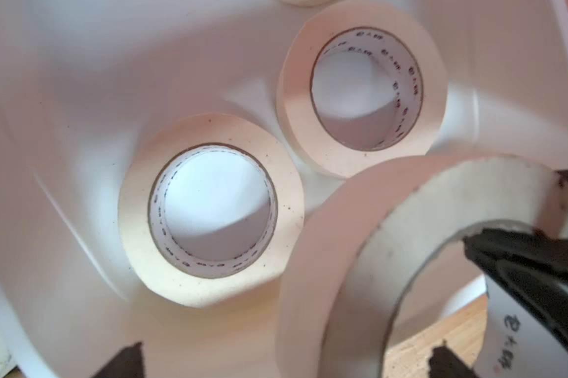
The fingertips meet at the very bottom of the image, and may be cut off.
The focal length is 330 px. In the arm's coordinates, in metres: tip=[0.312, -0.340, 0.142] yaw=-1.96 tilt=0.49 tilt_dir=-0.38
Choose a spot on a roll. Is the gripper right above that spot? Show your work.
Roll: at (361, 26)
Where the gripper would land: (279, 362)
Error right in the picture ~ 0.048 m
Error up in the picture ~ 0.133 m
Picture right, in the arm's axes = (cos(yaw), sin(yaw)) = (cos(-1.96), sin(-1.96)) = (-0.379, -0.925)
Picture up, in the arm's axes = (-sin(yaw), cos(yaw)) = (0.925, -0.379)
Move = error right * picture right + error up * picture up = 0.048 * (-0.379, -0.925) + 0.133 * (0.925, -0.379) = (0.105, -0.095) m
New position = tip + move = (0.312, -0.340) + (0.105, -0.095) = (0.417, -0.435) m
Length of the move = sqrt(0.105**2 + (-0.095)**2) = 0.142 m
Lined up (within 0.02 m)? 0.142 >= 0.02, so no
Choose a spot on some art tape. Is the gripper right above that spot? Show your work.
Art tape: at (194, 281)
Where the gripper would land: (279, 362)
Error right in the picture ~ -0.047 m
Error up in the picture ~ -0.002 m
Picture right, in the arm's axes = (cos(yaw), sin(yaw)) = (cos(-1.96), sin(-1.96)) = (-0.379, -0.925)
Picture up, in the arm's axes = (-sin(yaw), cos(yaw)) = (0.925, -0.379)
Move = error right * picture right + error up * picture up = -0.047 * (-0.379, -0.925) + (-0.002) * (0.925, -0.379) = (0.016, 0.044) m
New position = tip + move = (0.312, -0.340) + (0.016, 0.044) = (0.328, -0.296) m
Length of the move = sqrt(0.016**2 + 0.044**2) = 0.047 m
Lined up (within 0.02 m)? 0.047 >= 0.02, so no
